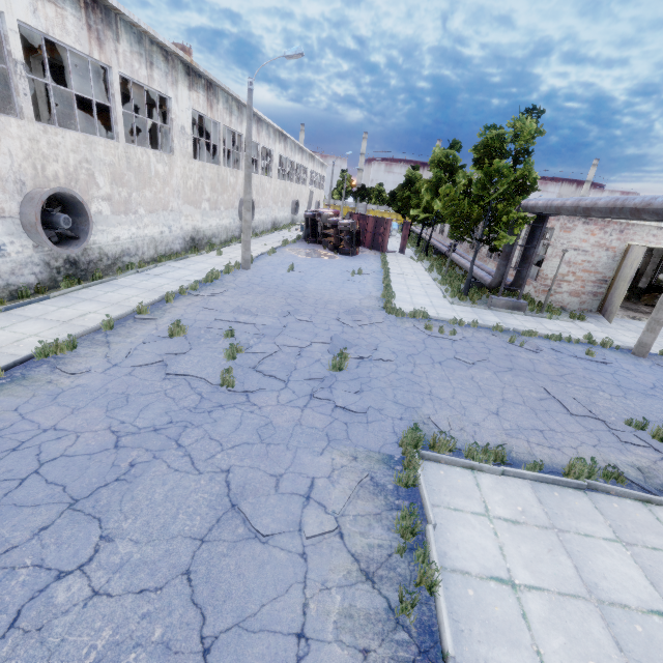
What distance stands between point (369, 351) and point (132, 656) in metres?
8.28

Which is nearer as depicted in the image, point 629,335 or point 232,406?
point 232,406

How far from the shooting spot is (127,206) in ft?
49.6

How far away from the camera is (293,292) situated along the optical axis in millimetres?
15578

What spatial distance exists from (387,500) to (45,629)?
14.0 ft

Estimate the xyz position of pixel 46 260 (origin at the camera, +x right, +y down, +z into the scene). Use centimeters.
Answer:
(-1007, -250, 1170)

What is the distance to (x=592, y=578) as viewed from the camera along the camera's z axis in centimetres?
452

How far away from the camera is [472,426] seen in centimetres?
735

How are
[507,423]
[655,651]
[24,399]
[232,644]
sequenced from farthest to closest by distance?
[507,423], [24,399], [655,651], [232,644]

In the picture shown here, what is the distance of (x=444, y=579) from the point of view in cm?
427

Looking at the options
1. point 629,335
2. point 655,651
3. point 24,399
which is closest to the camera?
point 655,651

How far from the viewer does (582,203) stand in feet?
35.9

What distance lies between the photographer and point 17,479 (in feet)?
15.9

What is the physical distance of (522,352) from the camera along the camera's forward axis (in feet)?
39.4

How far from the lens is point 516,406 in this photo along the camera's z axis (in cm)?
846

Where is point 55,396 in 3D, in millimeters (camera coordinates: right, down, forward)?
(-5547, 1301, 6660)

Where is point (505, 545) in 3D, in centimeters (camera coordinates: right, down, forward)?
(252, 311, 482)

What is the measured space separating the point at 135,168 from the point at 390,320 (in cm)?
1349

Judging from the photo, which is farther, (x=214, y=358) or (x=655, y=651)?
(x=214, y=358)

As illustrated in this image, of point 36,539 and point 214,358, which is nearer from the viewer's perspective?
point 36,539

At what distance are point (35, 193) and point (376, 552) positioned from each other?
1407cm

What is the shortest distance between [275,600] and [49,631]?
2.24 metres

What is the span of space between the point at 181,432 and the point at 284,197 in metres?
38.6
